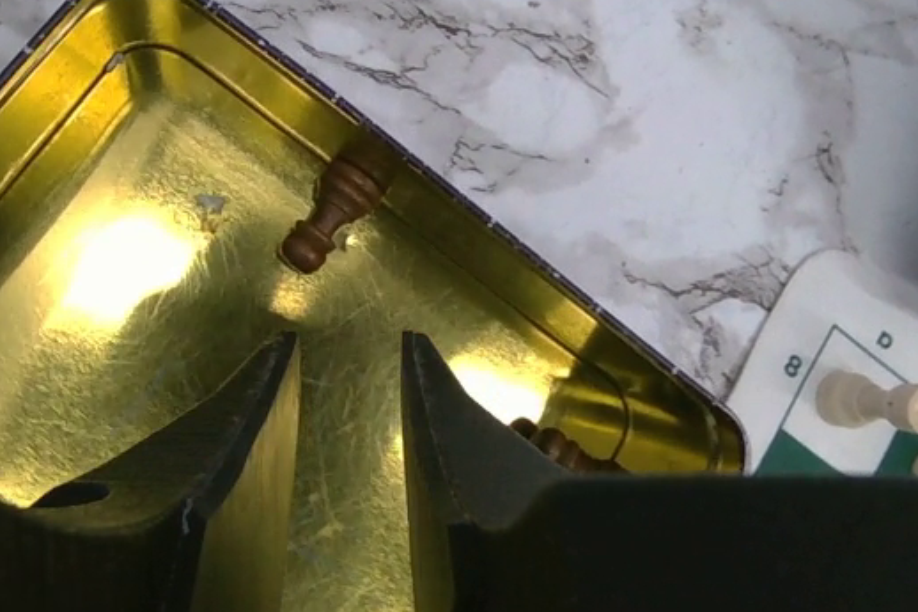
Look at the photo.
Input: left or right of the jaws: the shallow square gold metal tin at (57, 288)
Output: left
Input: How much left-right adjustment before the fingers are lined up with the green-and-white checked board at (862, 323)? (Unit: millimeters) Leave out the unit. Count right as positive.
Output: 156
Input: Along the approach axis only, how far from the fingertips to the green-and-white checked board? (Unit: millimeters) Leave out the unit.
Output: 53
